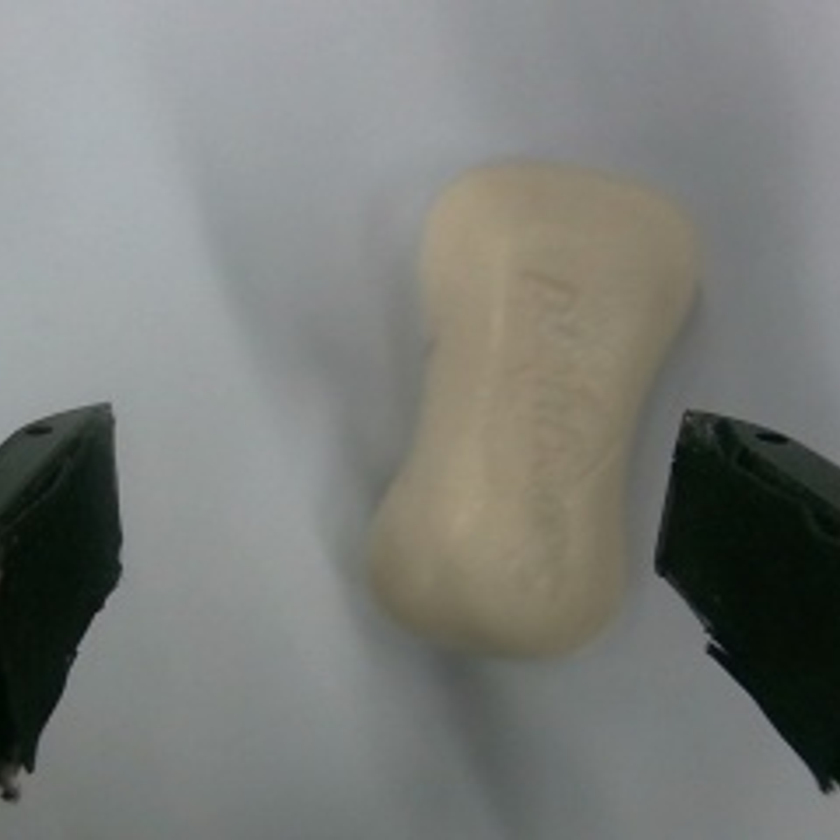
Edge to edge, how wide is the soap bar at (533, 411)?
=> roughly 3.9 cm
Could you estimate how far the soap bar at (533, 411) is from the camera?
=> roughly 13.0 cm
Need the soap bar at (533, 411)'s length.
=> roughly 9.1 cm
